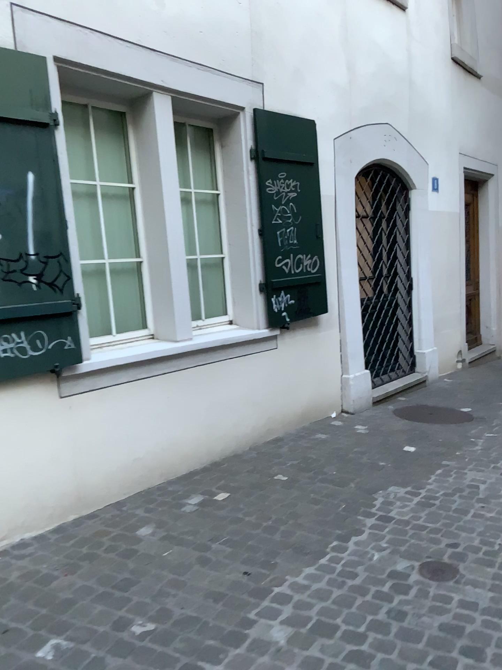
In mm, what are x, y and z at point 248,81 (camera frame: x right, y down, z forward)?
(-11, -1873, 4238)

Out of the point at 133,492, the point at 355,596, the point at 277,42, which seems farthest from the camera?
the point at 277,42

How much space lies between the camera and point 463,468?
3676 millimetres

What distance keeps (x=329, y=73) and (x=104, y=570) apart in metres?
4.33

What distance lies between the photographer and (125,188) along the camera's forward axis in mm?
3826

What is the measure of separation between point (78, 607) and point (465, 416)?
3.72 meters

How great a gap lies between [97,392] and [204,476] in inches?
37.7

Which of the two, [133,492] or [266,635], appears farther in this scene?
[133,492]

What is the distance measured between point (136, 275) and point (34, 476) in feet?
5.07

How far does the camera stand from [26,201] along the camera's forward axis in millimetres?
2885

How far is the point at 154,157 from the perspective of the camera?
3734 mm

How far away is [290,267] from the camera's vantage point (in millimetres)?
4625

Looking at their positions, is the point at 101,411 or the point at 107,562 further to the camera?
the point at 101,411

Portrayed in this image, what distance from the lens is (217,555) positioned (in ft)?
8.79

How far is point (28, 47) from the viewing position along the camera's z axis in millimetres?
2939

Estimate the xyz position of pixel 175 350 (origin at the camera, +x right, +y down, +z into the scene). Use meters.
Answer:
(-0.51, 0.16, 3.80)

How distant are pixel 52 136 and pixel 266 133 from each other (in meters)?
1.91

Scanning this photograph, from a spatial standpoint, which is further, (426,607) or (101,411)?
(101,411)

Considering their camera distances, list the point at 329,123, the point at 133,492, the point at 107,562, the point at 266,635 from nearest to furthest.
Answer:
the point at 266,635 < the point at 107,562 < the point at 133,492 < the point at 329,123

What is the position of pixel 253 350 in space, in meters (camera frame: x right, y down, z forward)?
(0.03, 0.18, 4.38)

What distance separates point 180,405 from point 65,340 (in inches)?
41.8

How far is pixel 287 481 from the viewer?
360 cm

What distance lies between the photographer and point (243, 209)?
4340 millimetres
